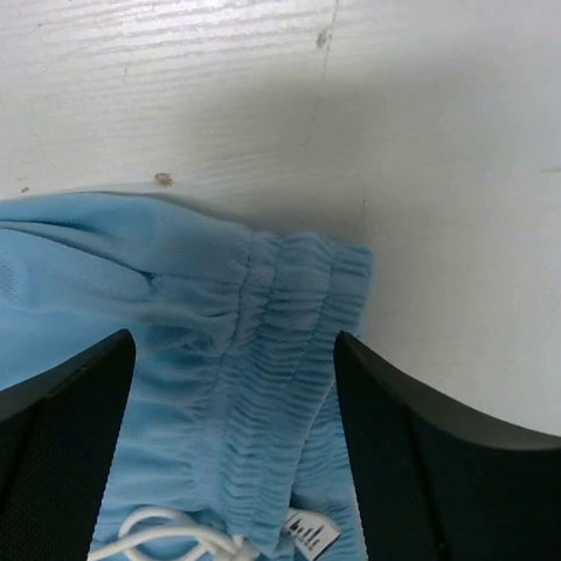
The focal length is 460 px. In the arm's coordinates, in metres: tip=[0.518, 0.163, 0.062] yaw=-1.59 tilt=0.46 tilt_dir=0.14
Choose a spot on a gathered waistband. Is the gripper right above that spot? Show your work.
Gathered waistband: at (281, 340)
Going straight down, the gripper lands at: (242, 298)
Offset right in the image ≈ 0.015 m
Offset up in the image ≈ -0.017 m
Image right, in the arm's axes = (cos(yaw), sin(yaw)) = (cos(-1.59), sin(-1.59)) = (-0.019, -1.000)
Image up, in the arm's axes = (-sin(yaw), cos(yaw)) = (1.000, -0.019)
Move = offset right * image right + offset up * image up = 0.015 * (-0.019, -1.000) + (-0.017) * (1.000, -0.019) = (-0.017, -0.015) m
New position = tip + move = (0.518, 0.163) + (-0.017, -0.015) = (0.501, 0.148) m
Distance to move = sqrt((-0.017)^2 + (-0.015)^2) = 0.023 m
Lined up (within 0.02 m)? 0.023 >= 0.02, so no
